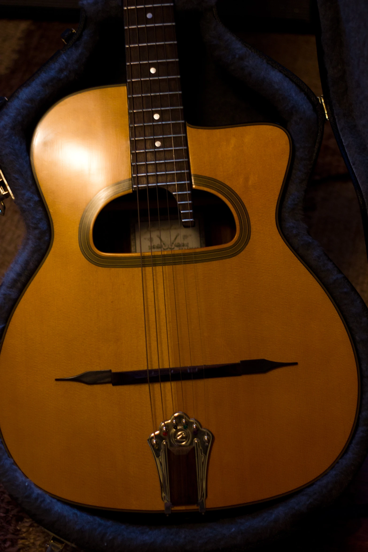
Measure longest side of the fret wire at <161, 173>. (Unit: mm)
Maybe 60 millimeters.
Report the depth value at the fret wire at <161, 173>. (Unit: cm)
Approximately 60.3 centimeters.
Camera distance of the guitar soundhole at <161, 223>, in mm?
Maybe 677 millimeters.
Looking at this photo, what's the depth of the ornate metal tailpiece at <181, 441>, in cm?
About 53.1 centimeters from the camera.
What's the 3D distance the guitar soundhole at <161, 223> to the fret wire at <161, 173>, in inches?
Around 3.5 inches, point to point.
